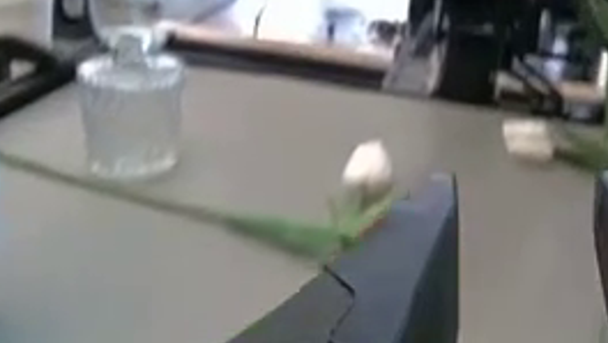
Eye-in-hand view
- Is the surface at x=383, y=318 out past 20 centimeters from the camera?
- Nope.
- Report the depth value at the surface at x=305, y=245.
- 47.9 centimeters.
- Give me the direct distance from the surface at x=219, y=130 to the surface at x=383, y=318.
- 58.1 centimeters.
- how much further back is the surface at x=219, y=130 compared to the surface at x=79, y=272
- 18.5 centimeters.
- Please tell me the depth of the surface at x=441, y=90 as seen from the camera.
- 72.6 centimeters.
- How far is the surface at x=88, y=31 from where the picture was taken?
- 360.7 centimeters.
